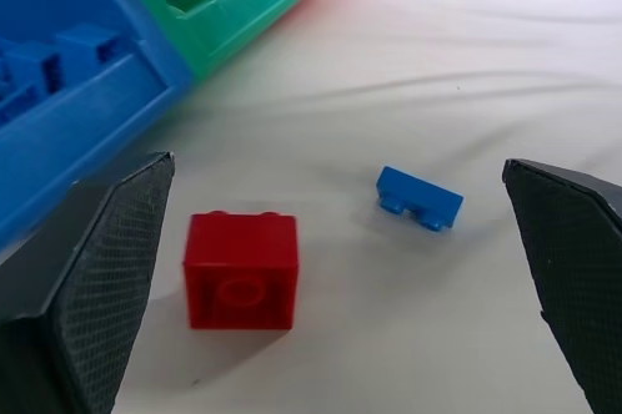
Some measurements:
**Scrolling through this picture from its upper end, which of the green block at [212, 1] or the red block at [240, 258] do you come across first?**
the green block

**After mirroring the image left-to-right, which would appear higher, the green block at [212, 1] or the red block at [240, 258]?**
the green block

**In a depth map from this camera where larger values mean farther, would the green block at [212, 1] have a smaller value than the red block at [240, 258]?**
no

